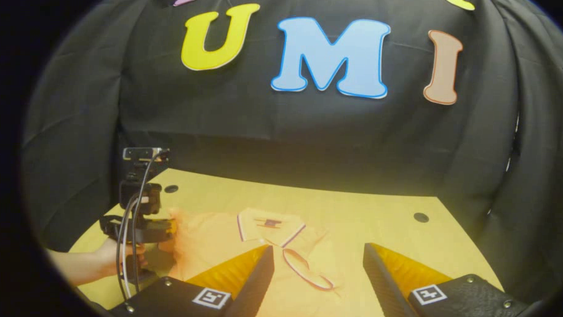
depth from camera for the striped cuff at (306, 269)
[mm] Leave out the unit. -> 312
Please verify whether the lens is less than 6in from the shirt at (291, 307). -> No.
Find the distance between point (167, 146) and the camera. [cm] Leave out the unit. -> 72.1
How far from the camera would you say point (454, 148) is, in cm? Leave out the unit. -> 48.9
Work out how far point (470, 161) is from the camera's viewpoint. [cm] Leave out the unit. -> 46.4
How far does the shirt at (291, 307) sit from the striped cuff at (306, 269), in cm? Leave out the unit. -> 9.3
